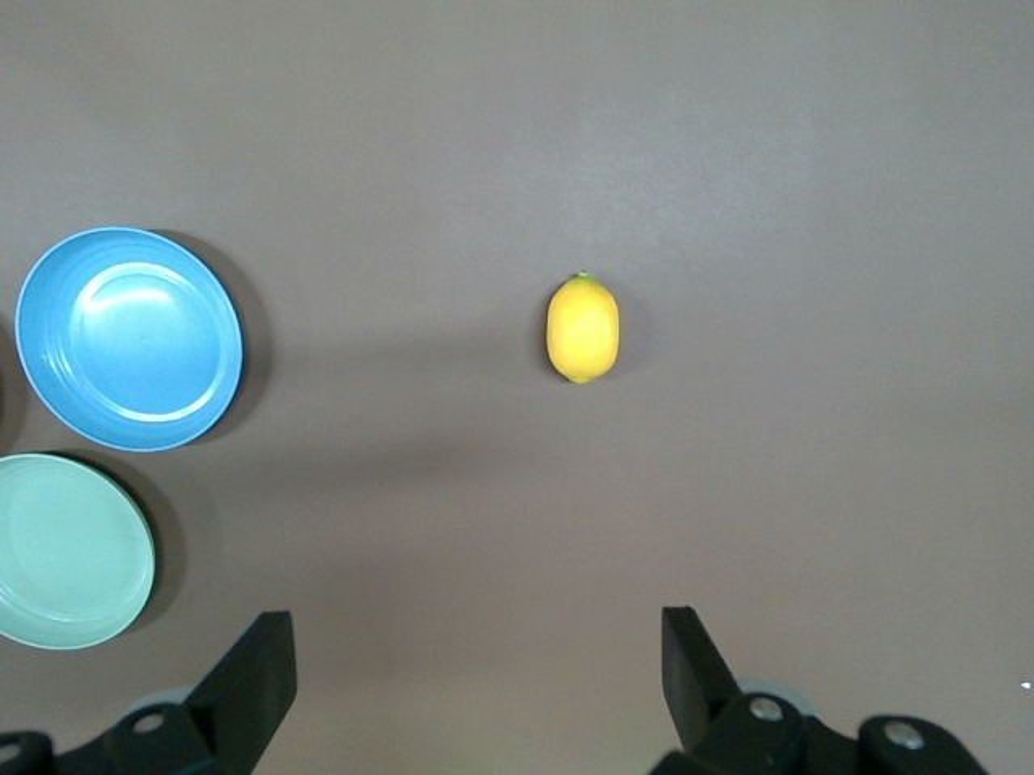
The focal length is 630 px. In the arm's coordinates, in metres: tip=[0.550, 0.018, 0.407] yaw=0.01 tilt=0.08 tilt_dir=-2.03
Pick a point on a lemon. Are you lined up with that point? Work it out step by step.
Lemon: pixel (585, 326)
Spot straight below the gripper: (521, 370)
Error right in the image: about 0.052 m
Error up in the image: about 0.044 m
Image right, in the arm's axes = (cos(yaw), sin(yaw)) = (cos(0.01), sin(0.01)) = (1.000, 0.010)
Image up, in the arm's axes = (-sin(yaw), cos(yaw)) = (-0.010, 1.000)
Move = error right * image right + error up * image up = 0.052 * (1.000, 0.010) + 0.044 * (-0.010, 1.000) = (0.052, 0.045) m
New position = tip + move = (0.550, 0.018) + (0.052, 0.045) = (0.602, 0.063) m
Distance to move = sqrt(0.052^2 + 0.045^2) = 0.069 m
Lined up (within 0.02 m)? 0.069 >= 0.02, so no
